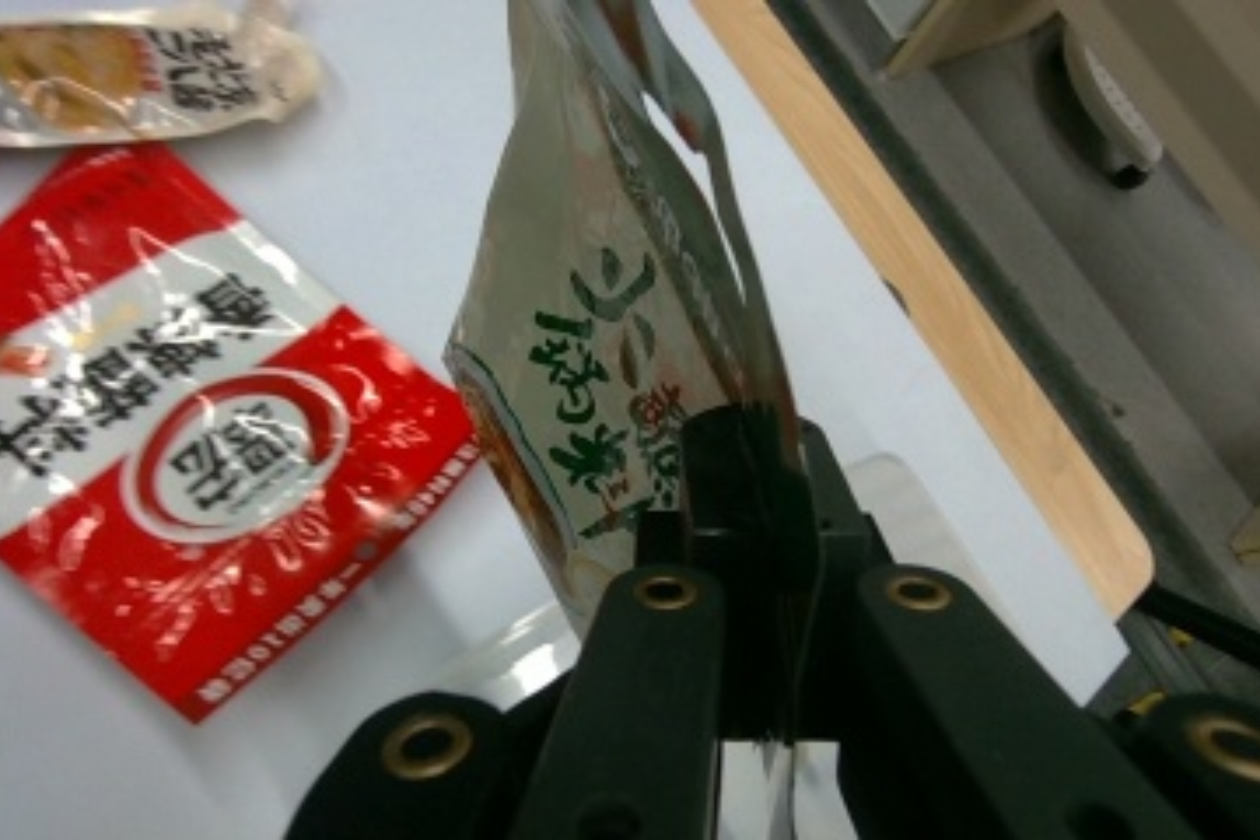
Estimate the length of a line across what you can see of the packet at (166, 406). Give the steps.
Physical size ≈ 15.9 cm
Endpoints: (22, 576), (292, 259)
Apparent size = √((292 − 22)² + (576 − 259)²) = 416 px
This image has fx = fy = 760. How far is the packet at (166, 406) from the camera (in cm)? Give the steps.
Depth = focal length × physical size ÷ apparent size = 760 × 15.9 ÷ 416 = 29.0 cm
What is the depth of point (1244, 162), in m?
1.16
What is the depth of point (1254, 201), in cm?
117.4
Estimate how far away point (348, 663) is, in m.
0.30
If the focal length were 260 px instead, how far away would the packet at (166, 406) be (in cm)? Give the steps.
Depth = focal length × physical size ÷ apparent size = 260 × 15.9 ÷ 416 = 9.9 cm
